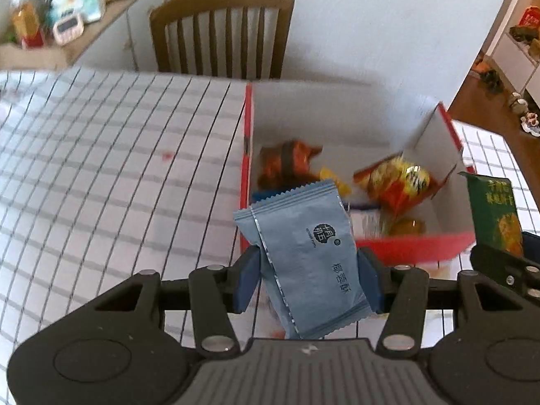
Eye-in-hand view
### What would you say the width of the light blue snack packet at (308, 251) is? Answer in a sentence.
In reality, the light blue snack packet at (308, 251) is 0.049 meters wide.

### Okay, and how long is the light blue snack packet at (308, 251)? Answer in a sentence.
The actual length of the light blue snack packet at (308, 251) is close to 0.075 meters.

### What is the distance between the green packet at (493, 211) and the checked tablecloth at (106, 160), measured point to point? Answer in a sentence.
As the crow flies, the green packet at (493, 211) to the checked tablecloth at (106, 160) is 0.477 meters.

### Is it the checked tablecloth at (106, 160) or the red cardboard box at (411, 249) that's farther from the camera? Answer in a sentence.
Between the checked tablecloth at (106, 160) and the red cardboard box at (411, 249), the more distant from the lens is the checked tablecloth.

